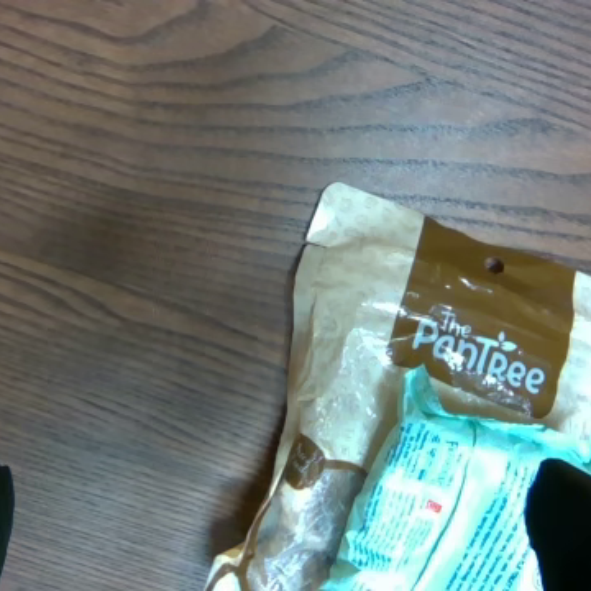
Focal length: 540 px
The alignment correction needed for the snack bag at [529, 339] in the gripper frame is 10.7 cm to the right and 3.5 cm down.
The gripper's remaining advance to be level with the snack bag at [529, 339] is 11.0 cm.
